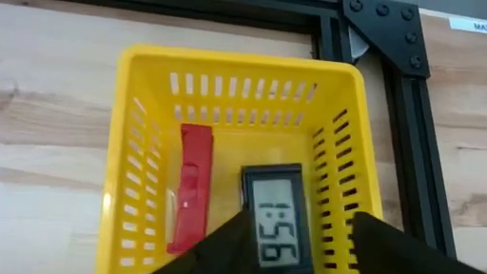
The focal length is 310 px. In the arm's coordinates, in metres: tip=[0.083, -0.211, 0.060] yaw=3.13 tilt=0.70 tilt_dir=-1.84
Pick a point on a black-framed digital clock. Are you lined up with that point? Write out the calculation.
Black-framed digital clock: at (277, 224)
Going straight down, the gripper lands at: (277, 237)
Error right in the image ≈ 0.000 m
Error up in the image ≈ 0.006 m
Image right, in the arm's axes = (cos(yaw), sin(yaw)) = (cos(3.13), sin(3.13)) = (-1.000, 0.012)
Image up, in the arm's axes = (-sin(yaw), cos(yaw)) = (-0.012, -1.000)
Move = error right * image right + error up * image up = 0.000 * (-1.000, 0.012) + 0.006 * (-0.012, -1.000) = (0.000, -0.006) m
Target = tip + move = (0.083, -0.211) + (0.000, -0.006) = (0.083, -0.217) m
Distance to move = sqrt(0.000^2 + (-0.006)^2) = 0.006 m
Lined up (within 0.02 m)? 0.006 < 0.02, so yes
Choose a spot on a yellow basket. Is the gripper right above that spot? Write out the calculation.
Yellow basket: at (142, 141)
Going straight down, the gripper lands at: (277, 237)
Error right in the image ≈ -0.066 m
Error up in the image ≈ 0.041 m
Image right, in the arm's axes = (cos(yaw), sin(yaw)) = (cos(3.13), sin(3.13)) = (-1.000, 0.012)
Image up, in the arm's axes = (-sin(yaw), cos(yaw)) = (-0.012, -1.000)
Move = error right * image right + error up * image up = -0.066 * (-1.000, 0.012) + 0.041 * (-0.012, -1.000) = (0.066, -0.042) m
Target = tip + move = (0.083, -0.211) + (0.066, -0.042) = (0.149, -0.253) m
Distance to move = sqrt(0.066^2 + (-0.042)^2) = 0.078 m
Lined up (within 0.02 m)? 0.078 >= 0.02, so no
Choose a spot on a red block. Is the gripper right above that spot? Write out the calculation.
Red block: at (191, 188)
Going straight down, the gripper lands at: (277, 237)
Error right in the image ≈ -0.042 m
Error up in the image ≈ 0.020 m
Image right, in the arm's axes = (cos(yaw), sin(yaw)) = (cos(3.13), sin(3.13)) = (-1.000, 0.012)
Image up, in the arm's axes = (-sin(yaw), cos(yaw)) = (-0.012, -1.000)
Move = error right * image right + error up * image up = -0.042 * (-1.000, 0.012) + 0.020 * (-0.012, -1.000) = (0.042, -0.021) m
Target = tip + move = (0.083, -0.211) + (0.042, -0.021) = (0.125, -0.232) m
Distance to move = sqrt(0.042^2 + (-0.021)^2) = 0.047 m
Lined up (within 0.02 m)? 0.047 >= 0.02, so no
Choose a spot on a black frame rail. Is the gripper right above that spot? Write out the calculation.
Black frame rail: at (418, 149)
Going straight down, the gripper lands at: (277, 237)
Error right in the image ≈ 0.094 m
Error up in the image ≈ 0.057 m
Image right, in the arm's axes = (cos(yaw), sin(yaw)) = (cos(3.13), sin(3.13)) = (-1.000, 0.012)
Image up, in the arm's axes = (-sin(yaw), cos(yaw)) = (-0.012, -1.000)
Move = error right * image right + error up * image up = 0.094 * (-1.000, 0.012) + 0.057 * (-0.012, -1.000) = (-0.095, -0.056) m
Target = tip + move = (0.083, -0.211) + (-0.095, -0.056) = (-0.012, -0.267) m
Distance to move = sqrt((-0.095)^2 + (-0.056)^2) = 0.110 m
Lined up (within 0.02 m)? 0.110 >= 0.02, so no
